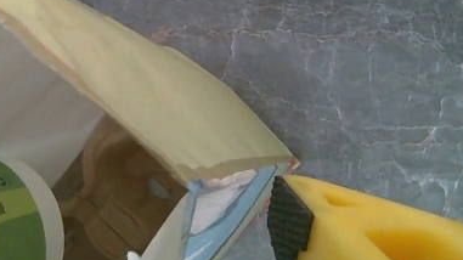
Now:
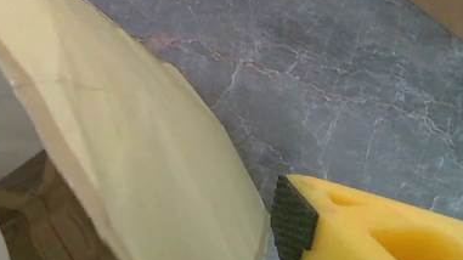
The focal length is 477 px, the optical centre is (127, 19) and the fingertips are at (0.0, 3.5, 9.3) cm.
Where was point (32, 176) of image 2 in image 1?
[74, 179]
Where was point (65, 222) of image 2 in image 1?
[114, 214]
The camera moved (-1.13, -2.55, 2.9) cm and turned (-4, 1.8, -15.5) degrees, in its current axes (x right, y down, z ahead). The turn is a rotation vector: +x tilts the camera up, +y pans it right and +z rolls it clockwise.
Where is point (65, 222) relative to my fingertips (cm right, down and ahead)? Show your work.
Same point in image 1: (114, 214)
Lens distortion: small
Without the rotation = (114, 214) rotated by (4, -1.8, 15.5) degrees = (54, 165)
Disparity in y = 165 - 222 = -57 px
Pixels from centre = 165 - 19 = 146 px
Depth = (focal length * move down - pixels from centre * move ahead) / disparity = (477 * (-2.55) - 146 * 2.9) / (-57) = (-1216.35 - 423.4) / (-57) = -1639.75 / (-57) = 28.8 cm
Right of the camera ≈ -3.8 cm
Down from the camera ≈ 12.4 cm
Offset = (right, down, depth) - fingertips = (-3.8, 12.4, 28.8) - (0.0, 3.5, 9.3) = (-3.8, 8.9, 19.5) cm
Between the fingers? no
